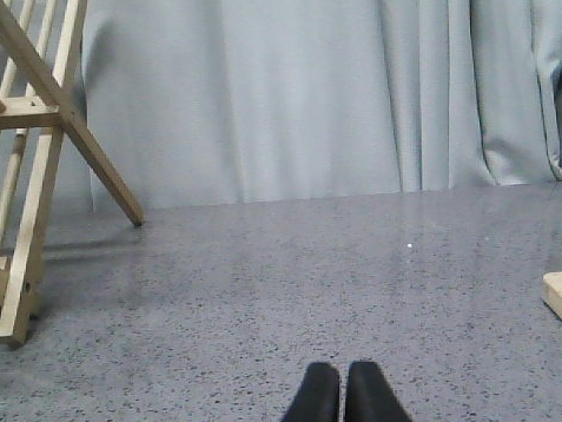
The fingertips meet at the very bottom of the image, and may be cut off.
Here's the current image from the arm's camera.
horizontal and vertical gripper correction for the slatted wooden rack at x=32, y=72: 8.4 inches left; 1.4 inches up
